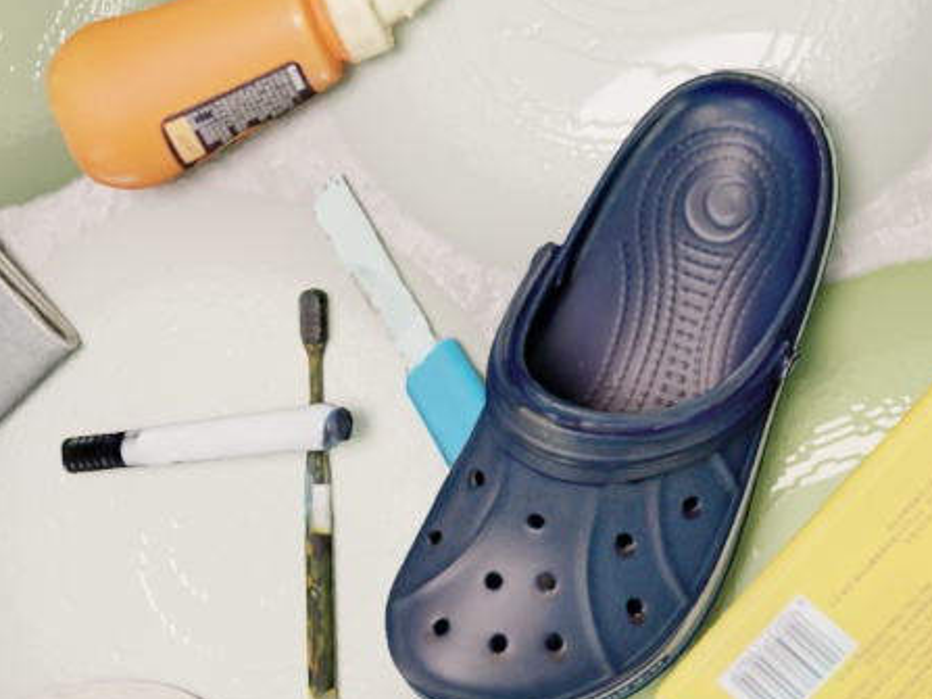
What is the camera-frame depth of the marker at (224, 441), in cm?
76.0
